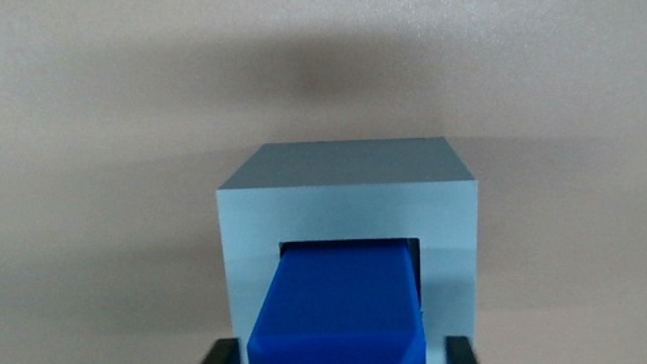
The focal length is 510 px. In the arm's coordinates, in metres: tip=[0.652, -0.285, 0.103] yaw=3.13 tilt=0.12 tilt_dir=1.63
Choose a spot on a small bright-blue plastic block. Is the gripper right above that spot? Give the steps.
Small bright-blue plastic block: pixel (336, 347)
Where the gripper would land: (346, 345)
Error right in the image: about -0.001 m
Error up in the image: about 0.014 m
Image right, in the arm's axes = (cos(yaw), sin(yaw)) = (cos(3.13), sin(3.13)) = (-1.000, 0.012)
Image up, in the arm's axes = (-sin(yaw), cos(yaw)) = (-0.012, -1.000)
Move = error right * image right + error up * image up = -0.001 * (-1.000, 0.012) + 0.014 * (-0.012, -1.000) = (0.001, -0.014) m
New position = tip + move = (0.652, -0.285) + (0.001, -0.014) = (0.653, -0.299) m
Distance to move = sqrt(0.001^2 + (-0.014)^2) = 0.014 m
Lined up (within 0.02 m)? 0.014 < 0.02, so yes
